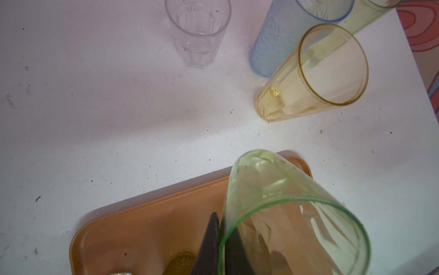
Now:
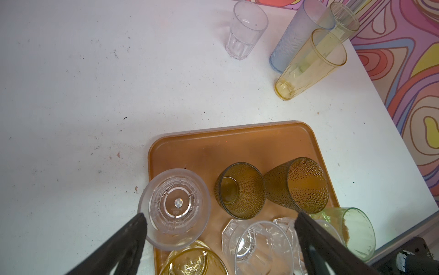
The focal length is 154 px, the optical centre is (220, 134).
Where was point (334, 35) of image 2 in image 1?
[345, 31]
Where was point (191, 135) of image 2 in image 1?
[130, 208]
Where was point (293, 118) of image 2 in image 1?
[283, 148]
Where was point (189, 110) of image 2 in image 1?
[127, 167]
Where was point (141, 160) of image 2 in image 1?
[68, 252]
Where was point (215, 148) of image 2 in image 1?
[167, 218]
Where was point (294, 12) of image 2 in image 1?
out of view
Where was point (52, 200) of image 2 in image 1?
out of view
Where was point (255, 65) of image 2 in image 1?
[228, 71]
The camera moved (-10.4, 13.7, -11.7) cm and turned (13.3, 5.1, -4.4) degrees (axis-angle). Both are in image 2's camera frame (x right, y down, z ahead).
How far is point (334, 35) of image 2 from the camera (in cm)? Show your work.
In image 1: (345, 31)
Lens distortion: small, but non-square pixels can throw off triangulation
Depth ≈ 31.0 cm
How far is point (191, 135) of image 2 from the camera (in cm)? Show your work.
In image 1: (130, 208)
Lens distortion: small, but non-square pixels can throw off triangulation
Depth ≈ 30.3 cm
